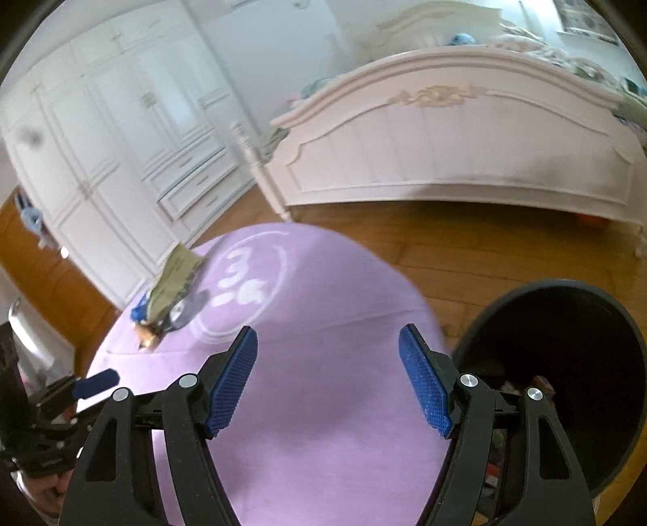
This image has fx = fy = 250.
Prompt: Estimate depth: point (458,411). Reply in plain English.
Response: Looking through the camera, point (458,411) is about 2.4 inches away.

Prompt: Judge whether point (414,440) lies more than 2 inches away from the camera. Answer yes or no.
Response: Yes.

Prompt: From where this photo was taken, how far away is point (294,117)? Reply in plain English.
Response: The scene depth at point (294,117) is 34.0 inches.

